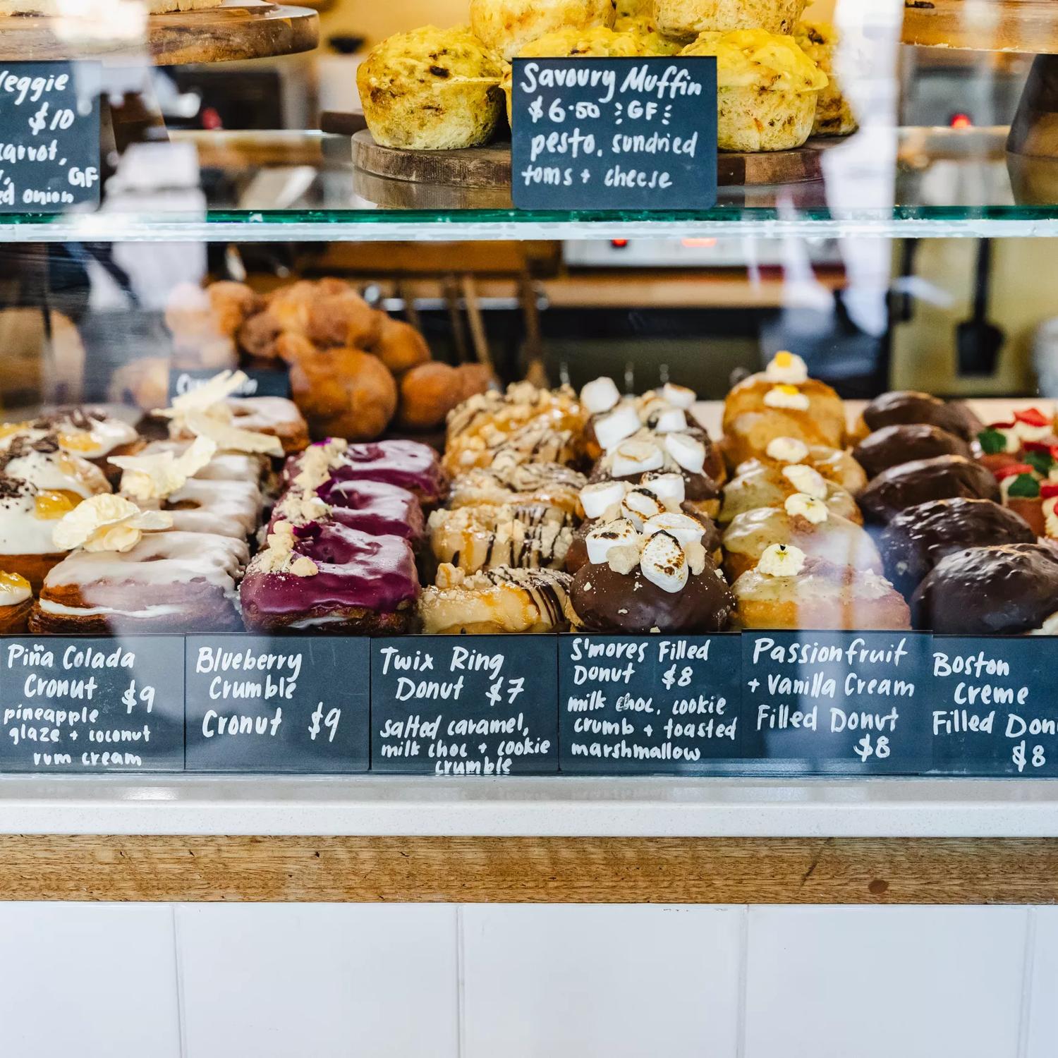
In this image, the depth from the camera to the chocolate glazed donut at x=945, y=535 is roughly 1194 mm.
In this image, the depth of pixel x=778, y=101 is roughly 1036 mm.
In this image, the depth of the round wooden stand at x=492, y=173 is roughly 1055 mm.
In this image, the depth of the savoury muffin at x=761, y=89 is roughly 1028 mm.
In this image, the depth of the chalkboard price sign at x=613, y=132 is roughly 983 mm.
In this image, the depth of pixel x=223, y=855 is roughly 1055 mm.
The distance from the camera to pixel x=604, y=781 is 1059 mm.
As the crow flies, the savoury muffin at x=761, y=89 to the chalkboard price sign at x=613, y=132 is 101 mm.
